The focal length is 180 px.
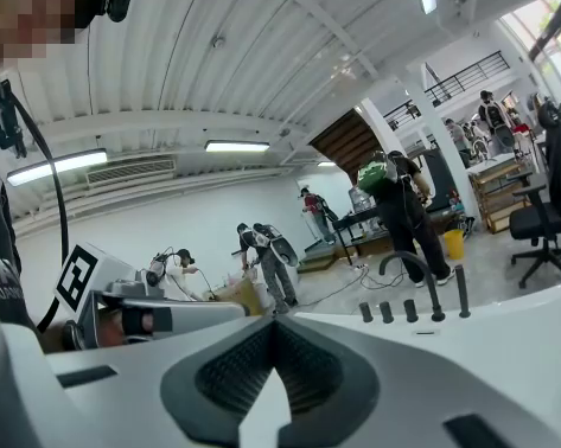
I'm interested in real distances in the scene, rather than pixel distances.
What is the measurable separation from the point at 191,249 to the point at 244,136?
1.99 metres

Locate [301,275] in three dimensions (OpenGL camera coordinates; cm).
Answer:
(40.8, -98.1, -329.6)

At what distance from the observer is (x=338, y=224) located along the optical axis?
8.749 ft

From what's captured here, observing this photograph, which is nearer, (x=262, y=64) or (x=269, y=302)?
(x=262, y=64)

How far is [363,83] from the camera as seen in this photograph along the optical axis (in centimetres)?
209.8

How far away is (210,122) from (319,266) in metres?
2.67

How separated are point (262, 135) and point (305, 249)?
2.64 m

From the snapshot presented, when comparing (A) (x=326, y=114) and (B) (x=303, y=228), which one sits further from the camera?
(B) (x=303, y=228)

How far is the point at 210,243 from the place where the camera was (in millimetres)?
2949

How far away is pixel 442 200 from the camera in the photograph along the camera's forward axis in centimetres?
210.7

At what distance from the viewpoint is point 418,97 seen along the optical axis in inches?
70.26

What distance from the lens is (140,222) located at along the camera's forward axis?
2350 mm

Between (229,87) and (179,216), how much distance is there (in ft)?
6.92

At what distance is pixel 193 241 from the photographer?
2.79m

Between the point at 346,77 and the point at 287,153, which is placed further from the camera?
the point at 287,153

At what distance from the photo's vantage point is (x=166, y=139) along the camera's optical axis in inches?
71.85

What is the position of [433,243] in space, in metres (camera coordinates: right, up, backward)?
(1.277, -0.154, -1.225)

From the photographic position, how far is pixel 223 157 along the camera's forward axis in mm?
2833

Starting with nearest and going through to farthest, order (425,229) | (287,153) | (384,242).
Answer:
(425,229), (384,242), (287,153)

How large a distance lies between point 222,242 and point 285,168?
216.8 cm

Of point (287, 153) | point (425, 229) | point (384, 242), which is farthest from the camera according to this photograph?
point (287, 153)

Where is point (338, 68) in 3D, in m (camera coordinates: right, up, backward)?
(0.750, 2.006, -1.826)

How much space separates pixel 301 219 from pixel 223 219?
6.465 ft
